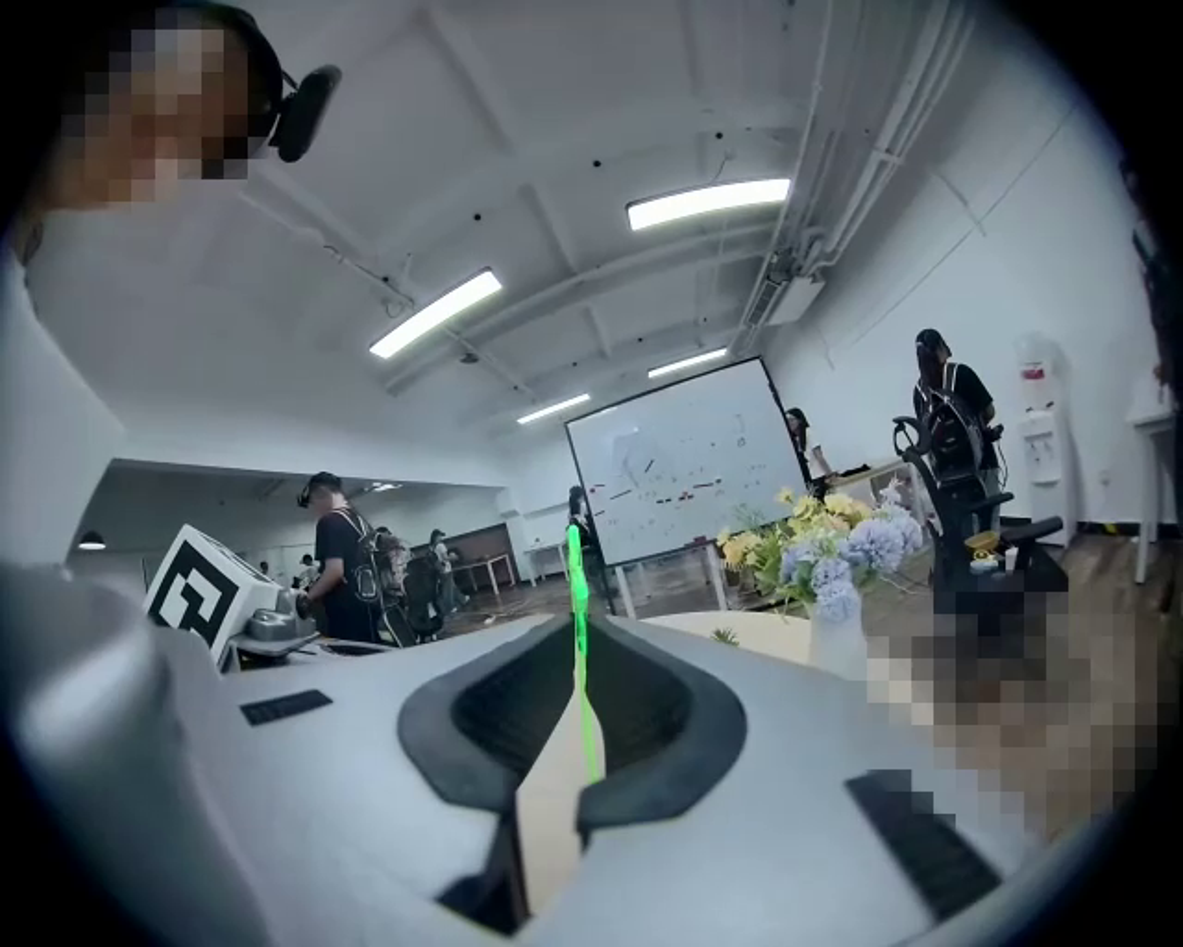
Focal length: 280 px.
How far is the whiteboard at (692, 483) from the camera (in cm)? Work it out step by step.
Physical span ≈ 84.3 cm
Edge pixels: (663, 388), (710, 538)
Span in pixels = √((710 - 663)² + (538 - 388)²) = 157 px
Distance = focal length · physical span / span in pixels = 280 · 84.3 / 157 = 150.3 cm
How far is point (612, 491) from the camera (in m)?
1.537
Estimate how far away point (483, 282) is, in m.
1.590
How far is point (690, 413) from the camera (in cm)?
142.3
